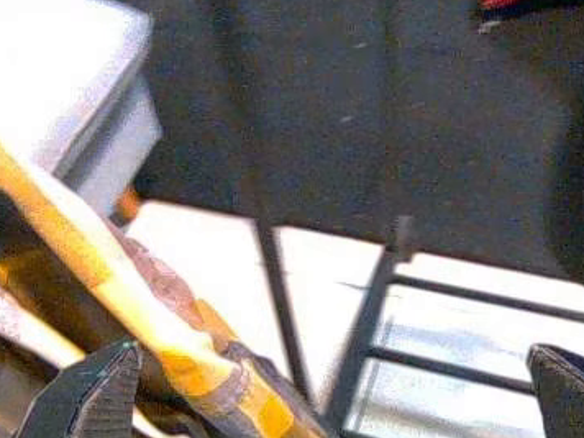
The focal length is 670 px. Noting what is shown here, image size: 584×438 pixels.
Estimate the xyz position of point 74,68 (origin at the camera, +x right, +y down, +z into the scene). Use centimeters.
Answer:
(-27.1, -18.7, 84.3)

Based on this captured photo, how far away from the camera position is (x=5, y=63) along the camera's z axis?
0.849 metres

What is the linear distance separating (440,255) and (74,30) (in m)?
0.577

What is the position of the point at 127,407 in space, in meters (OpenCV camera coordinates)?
(-0.026, 0.030, 0.102)

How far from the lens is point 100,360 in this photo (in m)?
0.099

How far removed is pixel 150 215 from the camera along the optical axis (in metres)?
1.132

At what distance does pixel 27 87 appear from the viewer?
2.690 feet

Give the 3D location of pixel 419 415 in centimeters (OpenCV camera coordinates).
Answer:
(16.3, 25.3, 83.8)

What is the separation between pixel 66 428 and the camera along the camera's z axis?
81 millimetres

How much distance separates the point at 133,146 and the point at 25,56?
186 millimetres

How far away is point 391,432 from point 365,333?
13.9cm

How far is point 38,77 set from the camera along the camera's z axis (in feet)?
2.724

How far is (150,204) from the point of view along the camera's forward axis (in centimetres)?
114.3

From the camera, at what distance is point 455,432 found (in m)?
0.816

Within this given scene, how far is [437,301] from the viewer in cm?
92.7
